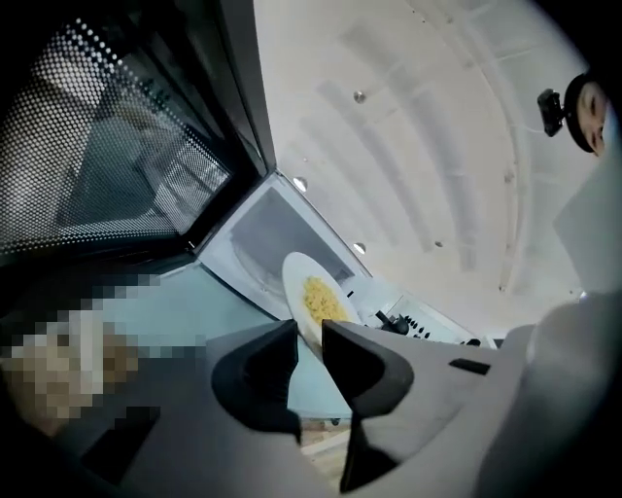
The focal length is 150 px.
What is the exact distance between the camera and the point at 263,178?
0.769 ft

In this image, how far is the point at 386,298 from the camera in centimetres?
36.3

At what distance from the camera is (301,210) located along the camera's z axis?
0.287 meters

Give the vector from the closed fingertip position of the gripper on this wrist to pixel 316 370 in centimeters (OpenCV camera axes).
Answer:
(0.7, 23.6, 18.0)

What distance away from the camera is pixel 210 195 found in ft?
0.558

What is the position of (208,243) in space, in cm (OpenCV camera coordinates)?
(-19.3, -0.9, 24.7)

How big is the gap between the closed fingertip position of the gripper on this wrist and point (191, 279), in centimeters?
25.3

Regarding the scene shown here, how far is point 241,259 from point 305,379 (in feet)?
0.992

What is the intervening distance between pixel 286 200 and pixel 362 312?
31.9cm

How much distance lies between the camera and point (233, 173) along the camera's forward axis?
0.560ft

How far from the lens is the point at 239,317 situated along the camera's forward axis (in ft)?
0.850

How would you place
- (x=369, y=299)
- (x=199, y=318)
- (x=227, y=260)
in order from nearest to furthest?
1. (x=199, y=318)
2. (x=227, y=260)
3. (x=369, y=299)

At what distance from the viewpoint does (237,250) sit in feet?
1.158

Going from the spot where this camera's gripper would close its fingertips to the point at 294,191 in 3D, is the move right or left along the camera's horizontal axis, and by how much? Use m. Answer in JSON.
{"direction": "left", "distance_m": 0.037}

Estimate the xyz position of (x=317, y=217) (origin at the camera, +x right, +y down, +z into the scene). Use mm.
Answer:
(15, -64, 297)

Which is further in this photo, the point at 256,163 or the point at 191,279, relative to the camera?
the point at 191,279

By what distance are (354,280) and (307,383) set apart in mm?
256

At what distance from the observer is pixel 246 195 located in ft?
0.765

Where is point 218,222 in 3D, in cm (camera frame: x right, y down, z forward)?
(-15.7, -4.5, 22.6)

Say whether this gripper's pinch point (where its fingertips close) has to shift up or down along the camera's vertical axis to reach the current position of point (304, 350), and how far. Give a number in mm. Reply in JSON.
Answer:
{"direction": "down", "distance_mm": 208}

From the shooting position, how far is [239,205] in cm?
24.1

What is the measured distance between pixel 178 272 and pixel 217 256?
8.7cm

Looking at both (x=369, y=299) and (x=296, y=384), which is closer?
(x=296, y=384)

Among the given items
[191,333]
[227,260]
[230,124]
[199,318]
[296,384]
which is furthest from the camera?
[227,260]

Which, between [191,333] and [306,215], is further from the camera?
[306,215]

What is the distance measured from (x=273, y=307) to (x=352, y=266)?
0.213 meters

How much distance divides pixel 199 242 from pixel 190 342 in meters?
0.157
